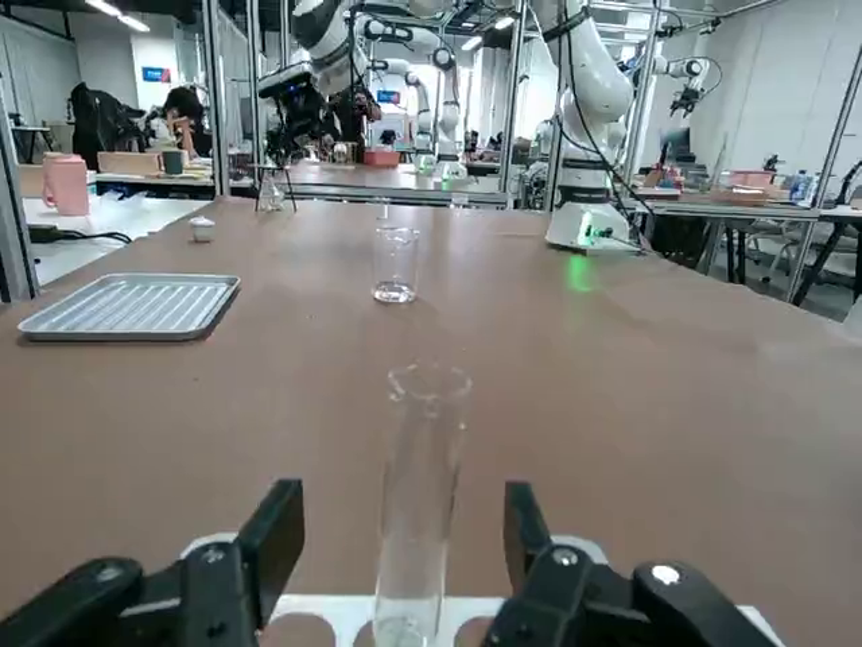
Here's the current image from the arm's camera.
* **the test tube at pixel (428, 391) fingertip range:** 58 mm
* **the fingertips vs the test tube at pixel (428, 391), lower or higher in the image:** lower
